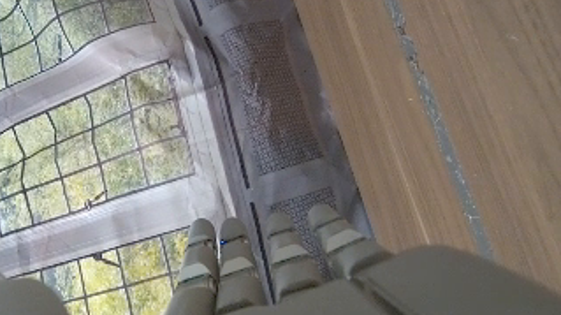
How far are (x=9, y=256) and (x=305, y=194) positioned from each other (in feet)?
1.542

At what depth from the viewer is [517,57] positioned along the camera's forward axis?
0.269 m

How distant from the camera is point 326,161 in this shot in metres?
0.609

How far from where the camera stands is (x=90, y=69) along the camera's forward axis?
560mm

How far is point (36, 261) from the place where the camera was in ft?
1.728

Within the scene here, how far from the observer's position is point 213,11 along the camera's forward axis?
615 millimetres

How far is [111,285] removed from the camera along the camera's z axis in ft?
1.698

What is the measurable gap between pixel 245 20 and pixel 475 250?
417 millimetres

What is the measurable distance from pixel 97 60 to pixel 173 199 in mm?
225

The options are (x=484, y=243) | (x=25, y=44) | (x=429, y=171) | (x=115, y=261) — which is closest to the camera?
(x=484, y=243)

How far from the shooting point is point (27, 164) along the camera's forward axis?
1.812 ft

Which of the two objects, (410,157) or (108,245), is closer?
(410,157)

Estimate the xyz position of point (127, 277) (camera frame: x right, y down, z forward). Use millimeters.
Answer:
(-219, 158, 521)

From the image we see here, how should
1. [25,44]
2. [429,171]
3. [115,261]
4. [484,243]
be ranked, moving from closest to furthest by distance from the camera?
[484,243], [429,171], [115,261], [25,44]

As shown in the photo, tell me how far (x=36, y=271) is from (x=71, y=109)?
9.49 inches

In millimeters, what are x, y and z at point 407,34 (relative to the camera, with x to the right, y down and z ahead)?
(95, -89, 375)

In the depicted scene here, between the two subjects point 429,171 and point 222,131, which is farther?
point 222,131

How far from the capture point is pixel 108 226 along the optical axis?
531 millimetres

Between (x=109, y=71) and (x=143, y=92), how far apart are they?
0.061 meters

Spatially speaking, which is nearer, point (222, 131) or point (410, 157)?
point (410, 157)

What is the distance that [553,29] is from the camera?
0.243 m

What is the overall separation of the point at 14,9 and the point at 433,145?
621 mm

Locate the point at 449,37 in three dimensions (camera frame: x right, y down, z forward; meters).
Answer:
(0.108, -0.072, 0.322)
